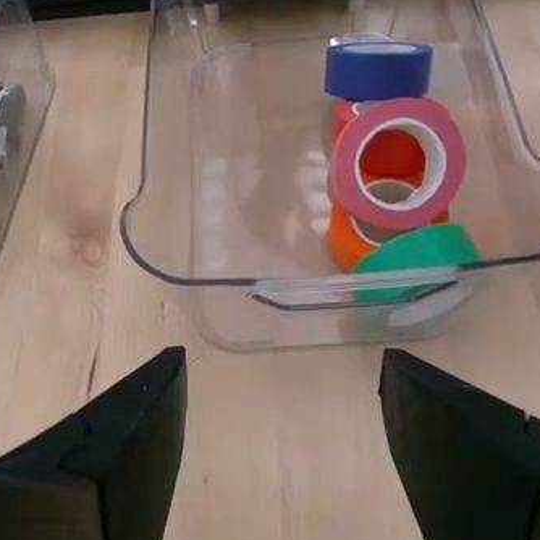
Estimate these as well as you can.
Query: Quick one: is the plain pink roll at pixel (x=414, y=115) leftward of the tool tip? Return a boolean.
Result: false
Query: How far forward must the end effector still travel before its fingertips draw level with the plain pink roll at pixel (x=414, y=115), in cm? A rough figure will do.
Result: roughly 16 cm
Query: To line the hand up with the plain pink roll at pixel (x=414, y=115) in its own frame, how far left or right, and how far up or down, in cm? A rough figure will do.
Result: 7 cm right / 4 cm up
